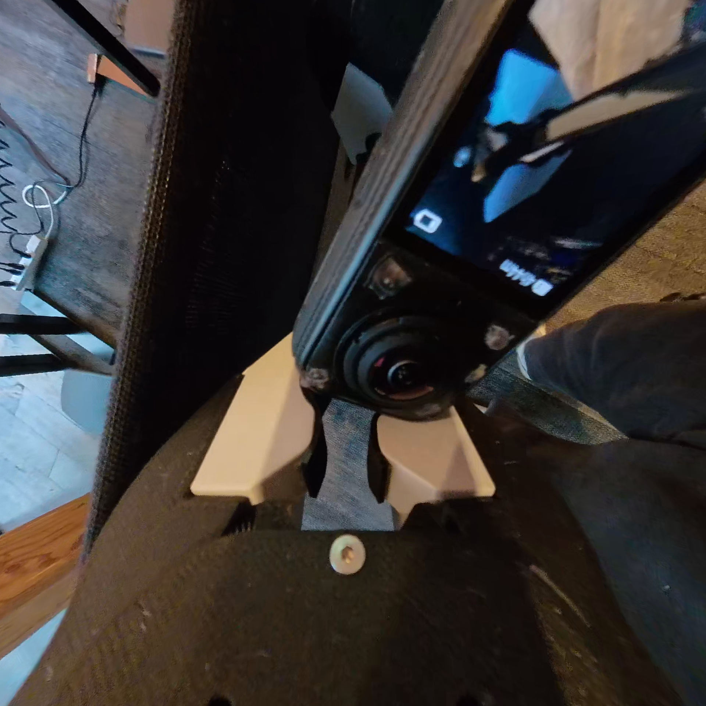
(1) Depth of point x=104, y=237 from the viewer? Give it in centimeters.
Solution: 126.7
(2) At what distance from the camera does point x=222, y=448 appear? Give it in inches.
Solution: 2.9
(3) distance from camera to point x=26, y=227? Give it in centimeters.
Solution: 134.2
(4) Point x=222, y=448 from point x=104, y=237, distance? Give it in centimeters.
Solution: 165.8
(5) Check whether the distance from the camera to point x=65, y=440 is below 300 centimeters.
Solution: Yes.
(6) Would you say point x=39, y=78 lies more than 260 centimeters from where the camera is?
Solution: No.
